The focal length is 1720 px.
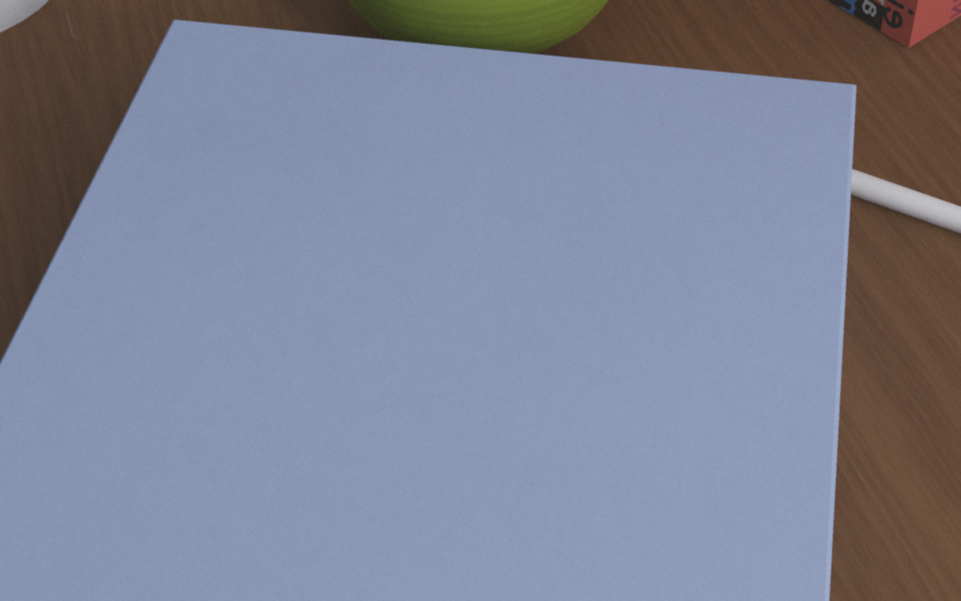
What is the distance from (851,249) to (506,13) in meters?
0.094

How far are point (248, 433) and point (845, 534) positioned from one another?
117 mm

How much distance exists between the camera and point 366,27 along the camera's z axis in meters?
0.439

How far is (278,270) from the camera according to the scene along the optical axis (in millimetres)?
316

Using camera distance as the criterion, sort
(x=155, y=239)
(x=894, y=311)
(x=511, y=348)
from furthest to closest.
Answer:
(x=894, y=311) → (x=155, y=239) → (x=511, y=348)

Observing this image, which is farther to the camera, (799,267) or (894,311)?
(894,311)

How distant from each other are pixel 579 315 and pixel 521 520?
0.152 feet

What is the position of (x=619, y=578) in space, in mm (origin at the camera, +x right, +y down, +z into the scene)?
(22, 43, 267)

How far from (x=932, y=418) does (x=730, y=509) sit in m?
0.087

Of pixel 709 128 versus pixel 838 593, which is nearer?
pixel 838 593

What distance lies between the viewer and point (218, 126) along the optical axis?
1.130ft

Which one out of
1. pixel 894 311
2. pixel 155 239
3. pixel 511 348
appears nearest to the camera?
pixel 511 348

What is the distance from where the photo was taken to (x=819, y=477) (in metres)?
0.279

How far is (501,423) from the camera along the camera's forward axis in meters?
0.289

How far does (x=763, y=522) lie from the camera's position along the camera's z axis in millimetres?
273

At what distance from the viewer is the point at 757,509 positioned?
275 millimetres

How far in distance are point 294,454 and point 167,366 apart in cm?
3.1

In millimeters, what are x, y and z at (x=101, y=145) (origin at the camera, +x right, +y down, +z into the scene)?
(-90, -37, 410)

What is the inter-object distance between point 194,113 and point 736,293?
0.383 ft

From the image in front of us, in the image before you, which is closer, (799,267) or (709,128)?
(799,267)

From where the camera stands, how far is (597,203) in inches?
12.84

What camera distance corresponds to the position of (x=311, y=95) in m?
0.351

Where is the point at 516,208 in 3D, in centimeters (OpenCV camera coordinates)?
(0.7, -1.7, 32.6)
